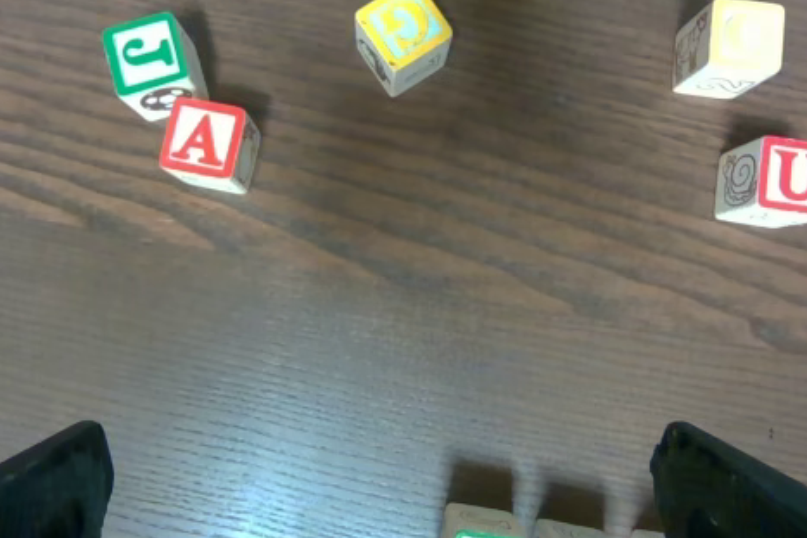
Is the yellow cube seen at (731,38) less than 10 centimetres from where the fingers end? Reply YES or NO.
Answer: NO
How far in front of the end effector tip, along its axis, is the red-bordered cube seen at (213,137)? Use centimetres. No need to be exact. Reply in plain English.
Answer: The fingertips would draw even with the red-bordered cube seen at (213,137) after a forward move of 15 centimetres.
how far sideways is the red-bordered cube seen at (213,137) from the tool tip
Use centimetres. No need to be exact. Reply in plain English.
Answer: The left/right gap between the gripper fingers and the red-bordered cube seen at (213,137) measures 6 centimetres to the left.
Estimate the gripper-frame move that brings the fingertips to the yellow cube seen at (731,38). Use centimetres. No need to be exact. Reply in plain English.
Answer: Measured from the fingertips in gripper coordinates, the yellow cube seen at (731,38) lies 14 centimetres to the right, 5 centimetres up and 17 centimetres forward.
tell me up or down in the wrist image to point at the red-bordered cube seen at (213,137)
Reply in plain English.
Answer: For the fingers to point right at the red-bordered cube seen at (213,137), the wrist-cam view says move up.
